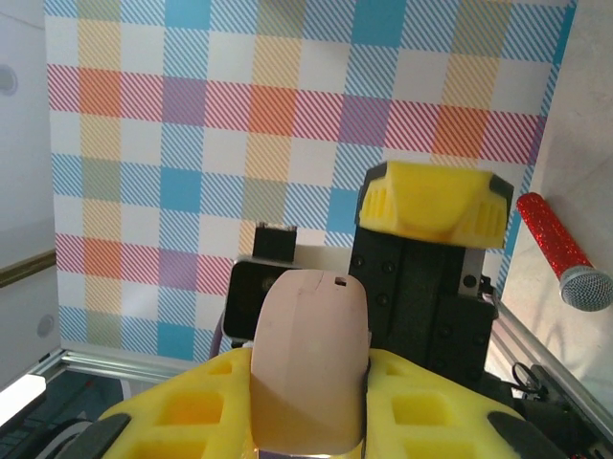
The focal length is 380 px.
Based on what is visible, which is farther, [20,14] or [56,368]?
[20,14]

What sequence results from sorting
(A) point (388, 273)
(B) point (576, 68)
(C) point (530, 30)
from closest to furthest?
(A) point (388, 273)
(B) point (576, 68)
(C) point (530, 30)

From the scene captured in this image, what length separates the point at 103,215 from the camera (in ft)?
2.65

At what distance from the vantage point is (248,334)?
0.19m

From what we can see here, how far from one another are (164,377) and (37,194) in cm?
70.1

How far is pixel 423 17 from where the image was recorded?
65.1 cm

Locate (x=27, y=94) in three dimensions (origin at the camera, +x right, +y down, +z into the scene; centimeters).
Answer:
(-74.0, -36.9, 100.4)

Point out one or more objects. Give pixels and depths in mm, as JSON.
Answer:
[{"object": "red microphone", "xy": [565, 259], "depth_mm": 457}, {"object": "case", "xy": [308, 363], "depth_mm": 82}]

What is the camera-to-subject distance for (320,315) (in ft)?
0.29

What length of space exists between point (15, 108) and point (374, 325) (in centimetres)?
122.4

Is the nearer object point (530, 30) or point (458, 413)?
point (458, 413)

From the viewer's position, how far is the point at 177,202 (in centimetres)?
77.9

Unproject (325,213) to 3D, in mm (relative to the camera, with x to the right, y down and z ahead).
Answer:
(46, -34, 748)

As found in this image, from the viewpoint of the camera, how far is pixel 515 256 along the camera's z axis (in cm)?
65.3

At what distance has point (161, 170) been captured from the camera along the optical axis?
2.520 ft

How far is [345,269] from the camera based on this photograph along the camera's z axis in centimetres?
20.4

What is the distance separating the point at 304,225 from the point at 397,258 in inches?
22.94

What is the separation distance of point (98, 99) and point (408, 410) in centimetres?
86.1
